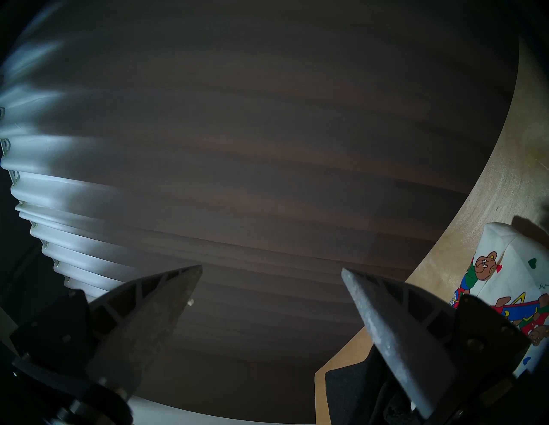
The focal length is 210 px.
Along the viewing axis, the spot at 146,21 lies beyond the spot at 463,231 by 270 mm.
The distance from the camera to the spot at 245,383 comes out to 1842 mm.
For the spot at 333,93 versus the spot at 190,365, the deeper object is the spot at 190,365.
The spot at 280,411 sits 1634 mm from the camera.
The photo places the spot at 313,38 at a depth of 524 mm.
